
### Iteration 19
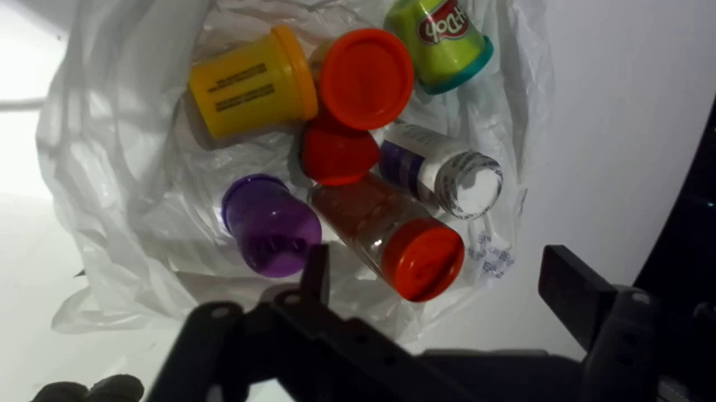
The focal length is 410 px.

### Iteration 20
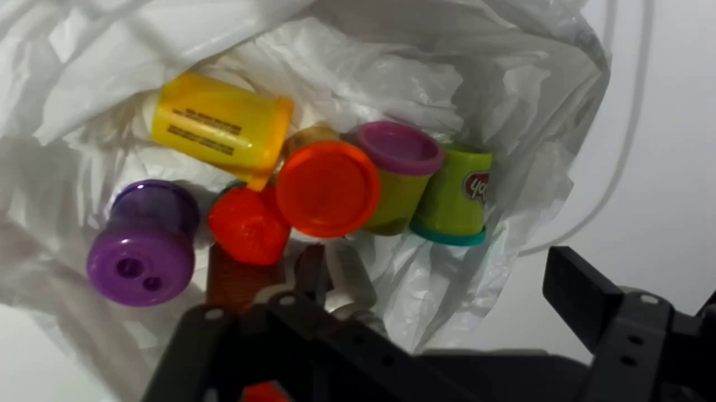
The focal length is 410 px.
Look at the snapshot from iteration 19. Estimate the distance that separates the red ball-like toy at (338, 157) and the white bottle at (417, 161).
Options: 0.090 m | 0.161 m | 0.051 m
0.051 m
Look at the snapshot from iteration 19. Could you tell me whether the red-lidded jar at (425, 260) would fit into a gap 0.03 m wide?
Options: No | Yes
No
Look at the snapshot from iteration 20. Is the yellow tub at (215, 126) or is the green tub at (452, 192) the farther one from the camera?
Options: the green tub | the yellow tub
the green tub
